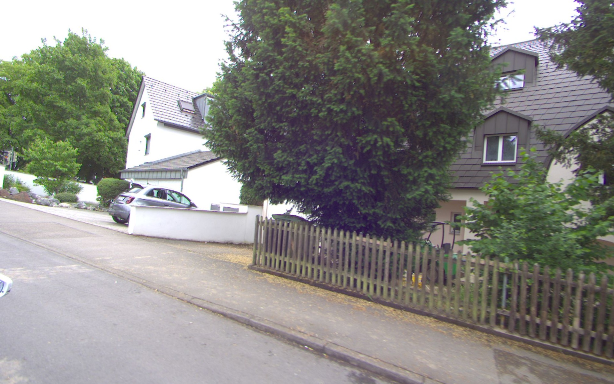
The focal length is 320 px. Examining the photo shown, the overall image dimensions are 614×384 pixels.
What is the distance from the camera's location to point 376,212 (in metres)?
6.65

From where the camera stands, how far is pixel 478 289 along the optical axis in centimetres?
1001

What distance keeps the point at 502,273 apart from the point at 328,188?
9.85ft

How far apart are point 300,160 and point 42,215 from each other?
30.8 ft

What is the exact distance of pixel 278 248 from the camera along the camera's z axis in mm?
5993

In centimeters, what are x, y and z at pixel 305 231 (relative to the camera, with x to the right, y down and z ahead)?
(-5, 55, 578)

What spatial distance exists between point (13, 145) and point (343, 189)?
4134 centimetres

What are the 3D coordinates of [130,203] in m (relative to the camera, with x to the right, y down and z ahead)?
(-5.75, 0.08, 10.19)

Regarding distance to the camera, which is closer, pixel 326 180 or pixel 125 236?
pixel 326 180

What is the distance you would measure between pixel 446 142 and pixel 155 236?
8012mm

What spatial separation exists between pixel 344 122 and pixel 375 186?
202 cm

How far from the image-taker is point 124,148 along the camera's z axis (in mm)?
28652

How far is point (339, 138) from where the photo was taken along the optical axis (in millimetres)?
4950

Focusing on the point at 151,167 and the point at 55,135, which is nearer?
the point at 151,167

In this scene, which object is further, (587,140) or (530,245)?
(587,140)

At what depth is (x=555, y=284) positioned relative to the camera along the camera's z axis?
163 inches

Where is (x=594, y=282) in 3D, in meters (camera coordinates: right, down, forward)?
(3.52, 0.97, 3.90)

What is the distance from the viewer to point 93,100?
2880 centimetres

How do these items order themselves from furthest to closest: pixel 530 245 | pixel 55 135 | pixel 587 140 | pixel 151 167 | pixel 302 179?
pixel 55 135, pixel 151 167, pixel 587 140, pixel 302 179, pixel 530 245

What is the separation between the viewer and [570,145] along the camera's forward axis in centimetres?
657

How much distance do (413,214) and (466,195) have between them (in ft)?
21.4

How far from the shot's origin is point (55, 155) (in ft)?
69.6

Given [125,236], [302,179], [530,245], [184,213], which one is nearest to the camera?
[530,245]
